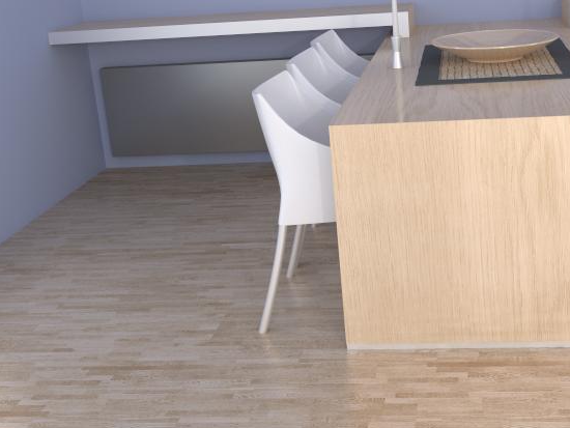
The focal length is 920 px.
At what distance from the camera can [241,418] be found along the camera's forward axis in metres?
2.56

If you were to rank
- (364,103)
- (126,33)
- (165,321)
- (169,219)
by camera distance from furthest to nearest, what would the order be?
(126,33) > (169,219) > (165,321) > (364,103)

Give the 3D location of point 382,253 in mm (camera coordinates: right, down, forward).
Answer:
(295, 118, 2757)

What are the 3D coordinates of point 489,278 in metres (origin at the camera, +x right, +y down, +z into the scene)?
(0.61, 0.19, 2.72)

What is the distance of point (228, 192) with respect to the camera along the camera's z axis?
4701 mm

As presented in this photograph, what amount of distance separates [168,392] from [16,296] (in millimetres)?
1111

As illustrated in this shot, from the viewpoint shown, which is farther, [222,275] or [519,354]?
[222,275]

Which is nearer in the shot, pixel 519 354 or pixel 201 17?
pixel 519 354

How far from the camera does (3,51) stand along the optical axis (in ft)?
14.1

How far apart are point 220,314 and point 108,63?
242cm

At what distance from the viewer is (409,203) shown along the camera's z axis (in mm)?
2692

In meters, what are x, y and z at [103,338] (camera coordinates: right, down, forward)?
(-0.61, 0.42, 3.16)

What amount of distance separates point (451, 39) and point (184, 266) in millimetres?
1415

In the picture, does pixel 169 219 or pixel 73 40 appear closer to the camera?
pixel 169 219

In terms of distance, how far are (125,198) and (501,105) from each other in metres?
2.52

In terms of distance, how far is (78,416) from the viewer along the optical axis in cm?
267

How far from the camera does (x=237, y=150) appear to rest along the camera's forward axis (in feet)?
16.9

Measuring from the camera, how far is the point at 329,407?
8.39 ft

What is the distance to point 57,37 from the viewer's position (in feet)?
15.5

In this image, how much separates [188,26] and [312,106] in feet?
5.03

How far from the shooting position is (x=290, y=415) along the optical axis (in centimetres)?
255

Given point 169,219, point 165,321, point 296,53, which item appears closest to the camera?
point 165,321

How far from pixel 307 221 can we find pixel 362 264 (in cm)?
26
